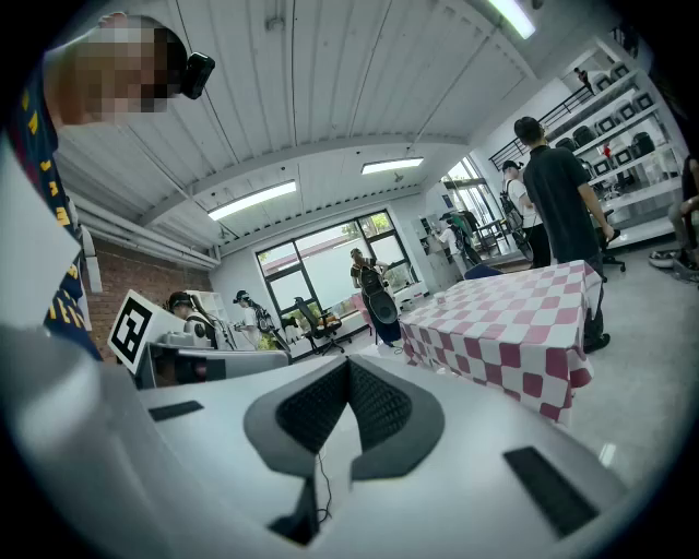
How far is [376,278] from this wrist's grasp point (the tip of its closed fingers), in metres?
2.185

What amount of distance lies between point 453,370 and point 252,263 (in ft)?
12.529

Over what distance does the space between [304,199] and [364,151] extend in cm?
141.3

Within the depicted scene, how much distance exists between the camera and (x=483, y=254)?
3912 millimetres

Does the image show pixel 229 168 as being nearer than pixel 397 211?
Yes

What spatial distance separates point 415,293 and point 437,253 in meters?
1.093

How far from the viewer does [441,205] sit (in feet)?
14.534

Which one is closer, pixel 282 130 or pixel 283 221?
pixel 282 130

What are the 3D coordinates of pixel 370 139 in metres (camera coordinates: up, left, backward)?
(1.933, -0.305, -1.929)

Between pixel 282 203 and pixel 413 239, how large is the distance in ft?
9.831

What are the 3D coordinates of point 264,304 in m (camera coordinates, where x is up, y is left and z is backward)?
(-0.619, 1.812, -3.274)

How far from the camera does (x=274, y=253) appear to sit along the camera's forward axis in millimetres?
3684

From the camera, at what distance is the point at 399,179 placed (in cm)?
280.1

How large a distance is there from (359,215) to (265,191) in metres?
2.697

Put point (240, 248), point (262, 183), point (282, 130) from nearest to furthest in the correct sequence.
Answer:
point (282, 130) < point (262, 183) < point (240, 248)

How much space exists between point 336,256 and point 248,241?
6.746 feet

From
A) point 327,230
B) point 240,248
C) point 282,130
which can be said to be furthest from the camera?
point 327,230

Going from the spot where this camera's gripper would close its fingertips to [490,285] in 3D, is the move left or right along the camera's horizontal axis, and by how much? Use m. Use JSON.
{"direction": "right", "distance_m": 0.785}

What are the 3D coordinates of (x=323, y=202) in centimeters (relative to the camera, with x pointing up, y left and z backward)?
(159.3, 55.6, -339.5)

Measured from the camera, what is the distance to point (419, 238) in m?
3.614

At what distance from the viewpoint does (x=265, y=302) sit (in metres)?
3.284

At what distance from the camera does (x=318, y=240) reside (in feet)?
12.874

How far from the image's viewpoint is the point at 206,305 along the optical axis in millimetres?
2314

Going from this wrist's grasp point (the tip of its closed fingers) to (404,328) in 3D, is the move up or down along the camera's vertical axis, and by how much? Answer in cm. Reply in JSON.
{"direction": "down", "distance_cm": 25.1}

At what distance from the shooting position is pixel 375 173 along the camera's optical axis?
2.974 meters

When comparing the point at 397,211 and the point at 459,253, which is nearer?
the point at 459,253

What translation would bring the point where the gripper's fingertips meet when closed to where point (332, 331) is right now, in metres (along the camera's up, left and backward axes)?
(-0.990, 0.304, -2.843)
